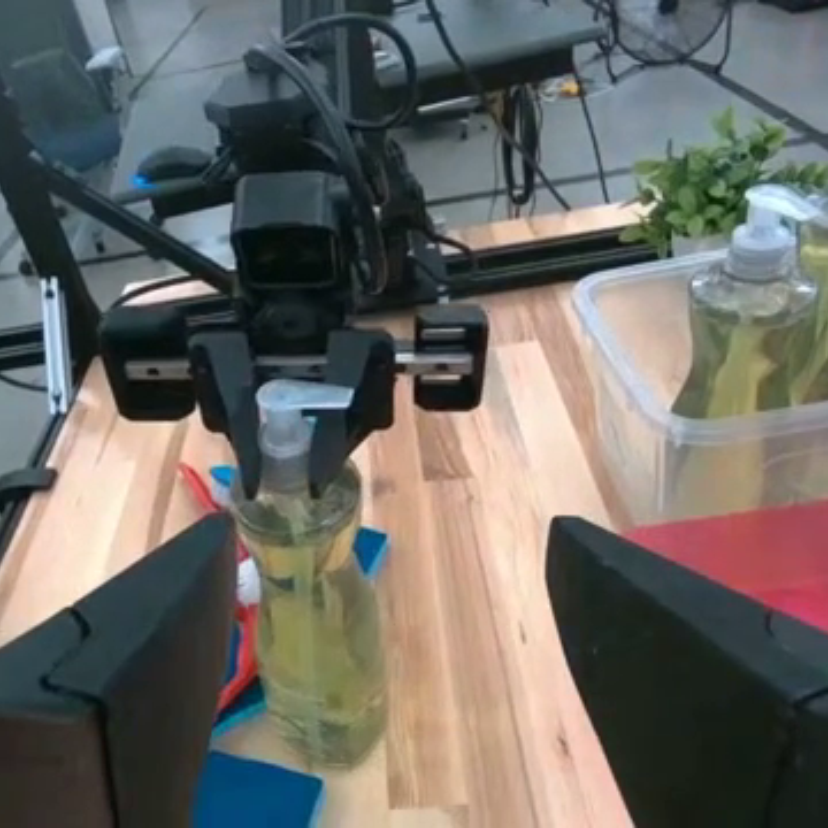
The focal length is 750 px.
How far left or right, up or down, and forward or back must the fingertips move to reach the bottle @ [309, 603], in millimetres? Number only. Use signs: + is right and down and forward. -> -17, +151, +202
